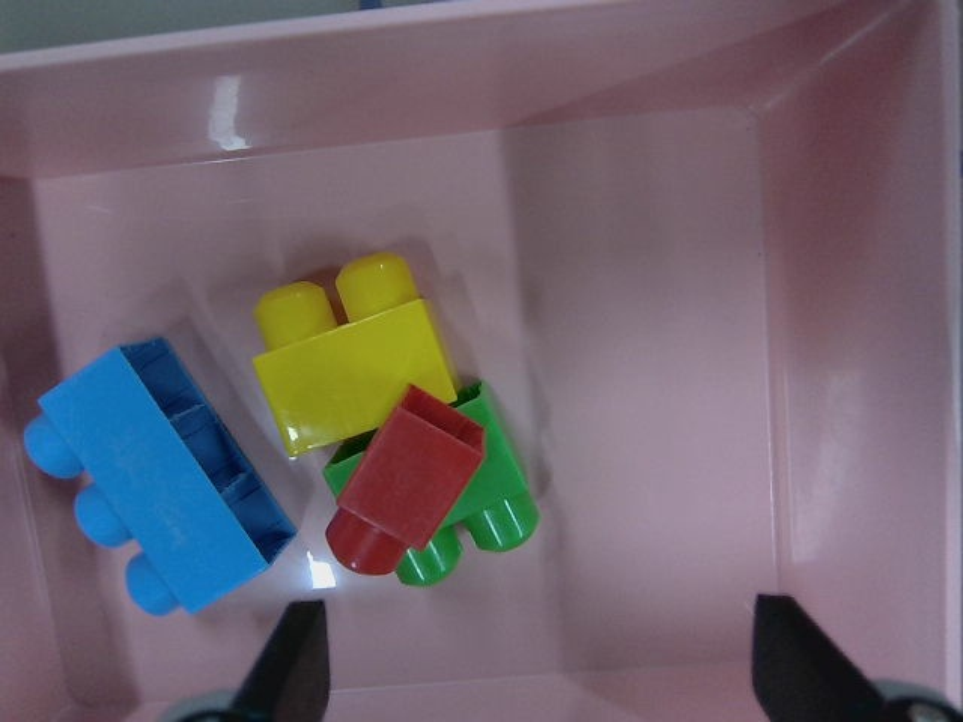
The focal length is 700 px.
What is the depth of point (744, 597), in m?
0.278
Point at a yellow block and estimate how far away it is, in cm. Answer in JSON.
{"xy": [336, 379], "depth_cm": 23.3}
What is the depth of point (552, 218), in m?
0.258
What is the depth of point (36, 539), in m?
0.280
